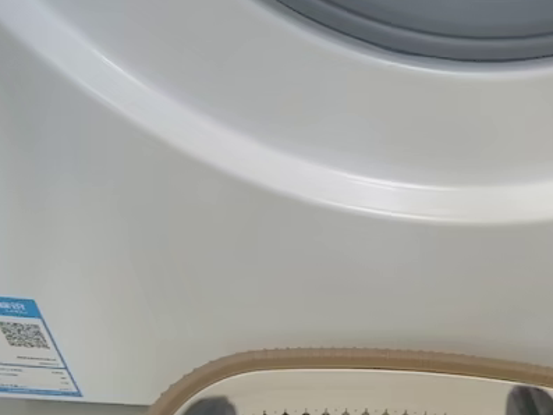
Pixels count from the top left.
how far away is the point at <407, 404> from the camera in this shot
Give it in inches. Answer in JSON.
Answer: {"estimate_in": 15.3}
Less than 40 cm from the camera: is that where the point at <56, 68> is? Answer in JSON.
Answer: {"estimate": true}
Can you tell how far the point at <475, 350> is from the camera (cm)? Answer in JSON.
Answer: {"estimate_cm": 39.9}
